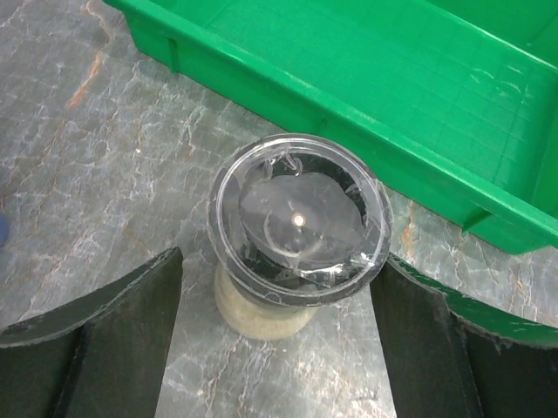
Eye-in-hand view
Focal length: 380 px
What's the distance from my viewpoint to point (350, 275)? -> I'd estimate 11.7 centimetres.
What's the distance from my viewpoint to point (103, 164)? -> I'd estimate 26.4 centimetres.
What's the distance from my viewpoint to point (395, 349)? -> I'd estimate 11.4 centimetres.
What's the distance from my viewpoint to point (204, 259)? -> I'd estimate 24.7 centimetres.
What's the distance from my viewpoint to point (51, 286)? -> I'd estimate 22.7 centimetres.
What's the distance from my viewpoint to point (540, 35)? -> I'd estimate 34.9 centimetres.
